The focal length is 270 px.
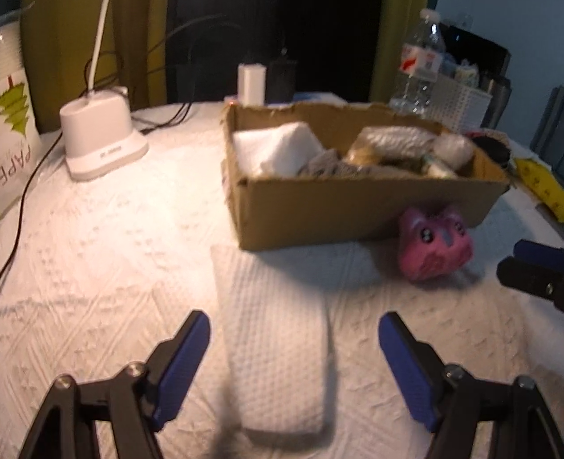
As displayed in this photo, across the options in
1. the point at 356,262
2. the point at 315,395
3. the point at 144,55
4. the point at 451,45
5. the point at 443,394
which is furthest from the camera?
the point at 451,45

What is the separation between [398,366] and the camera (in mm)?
87

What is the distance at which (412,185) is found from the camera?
0.550 feet

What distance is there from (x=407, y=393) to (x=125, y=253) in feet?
0.64

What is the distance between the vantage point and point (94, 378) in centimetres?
11.1

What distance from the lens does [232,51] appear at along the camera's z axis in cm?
68.0

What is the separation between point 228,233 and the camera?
0.20 m

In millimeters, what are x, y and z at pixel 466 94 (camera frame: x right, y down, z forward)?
(335, -256, 372)

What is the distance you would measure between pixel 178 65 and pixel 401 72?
0.57 meters

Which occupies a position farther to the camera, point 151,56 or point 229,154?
point 151,56

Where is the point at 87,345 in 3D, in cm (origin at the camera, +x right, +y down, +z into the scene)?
(-12.0, 6.8, 12.4)

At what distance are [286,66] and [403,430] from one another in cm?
40.2

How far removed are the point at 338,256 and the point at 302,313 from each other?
6.2 cm

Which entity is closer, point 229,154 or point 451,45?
point 229,154

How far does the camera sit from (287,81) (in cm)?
34.1

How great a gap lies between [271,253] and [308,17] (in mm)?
913

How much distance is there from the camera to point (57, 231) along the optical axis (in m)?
0.18

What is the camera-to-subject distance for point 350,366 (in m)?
0.14

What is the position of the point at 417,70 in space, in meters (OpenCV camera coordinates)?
(0.203, -0.247, 0.327)

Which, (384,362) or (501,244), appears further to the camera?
(501,244)

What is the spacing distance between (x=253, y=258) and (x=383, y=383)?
109 millimetres

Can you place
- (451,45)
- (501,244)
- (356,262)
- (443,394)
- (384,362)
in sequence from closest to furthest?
(443,394) → (384,362) → (356,262) → (501,244) → (451,45)

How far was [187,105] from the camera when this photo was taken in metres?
0.38
